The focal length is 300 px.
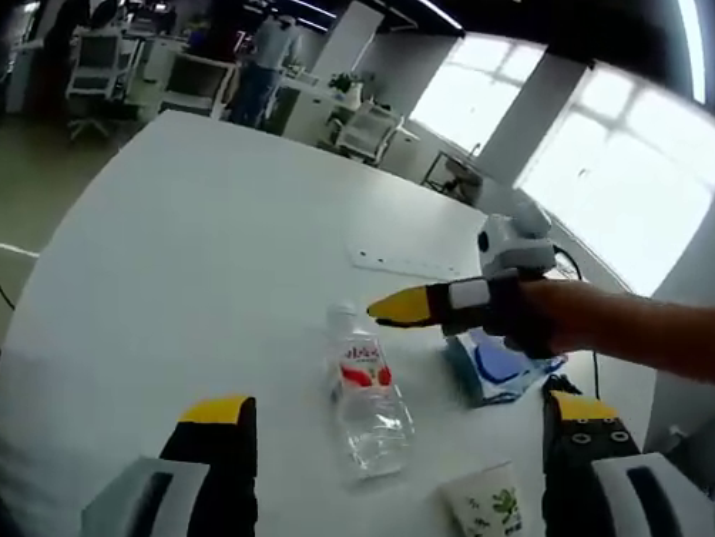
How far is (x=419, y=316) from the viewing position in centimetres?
23.8

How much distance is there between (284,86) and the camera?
264.5 cm

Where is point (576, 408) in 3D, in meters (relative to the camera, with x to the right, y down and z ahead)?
(0.076, 0.051, 0.077)

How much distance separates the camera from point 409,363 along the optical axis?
1.141 ft

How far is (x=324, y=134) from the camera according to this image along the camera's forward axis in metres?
3.011

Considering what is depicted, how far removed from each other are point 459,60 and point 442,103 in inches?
31.90

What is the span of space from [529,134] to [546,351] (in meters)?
3.132

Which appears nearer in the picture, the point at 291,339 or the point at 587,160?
the point at 291,339

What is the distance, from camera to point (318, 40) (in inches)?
195.33

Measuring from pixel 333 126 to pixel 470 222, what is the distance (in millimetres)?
2379

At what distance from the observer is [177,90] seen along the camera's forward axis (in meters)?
1.420

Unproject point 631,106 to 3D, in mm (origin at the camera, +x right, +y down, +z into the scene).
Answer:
(2434, -1530, 1551)

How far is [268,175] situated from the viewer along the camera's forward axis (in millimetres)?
599

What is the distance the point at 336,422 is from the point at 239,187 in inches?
17.01

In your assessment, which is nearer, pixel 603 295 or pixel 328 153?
pixel 603 295

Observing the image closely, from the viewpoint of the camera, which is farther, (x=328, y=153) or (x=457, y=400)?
(x=328, y=153)

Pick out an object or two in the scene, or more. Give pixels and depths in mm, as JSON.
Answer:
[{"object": "white power strip", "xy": [395, 261], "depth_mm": 545}, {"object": "table", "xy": [192, 271], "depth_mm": 310}]

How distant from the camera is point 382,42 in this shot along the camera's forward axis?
214.97 inches
